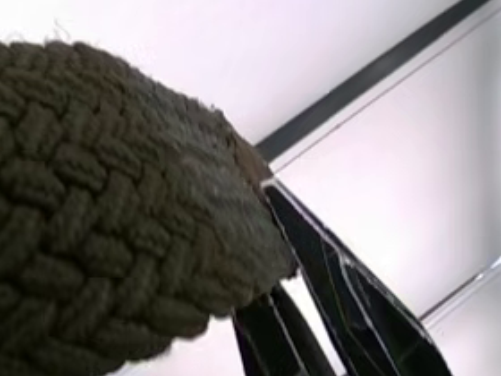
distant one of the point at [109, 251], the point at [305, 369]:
The point at [305, 369]
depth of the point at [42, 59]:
7.2 cm
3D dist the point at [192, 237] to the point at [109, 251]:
0.9 cm
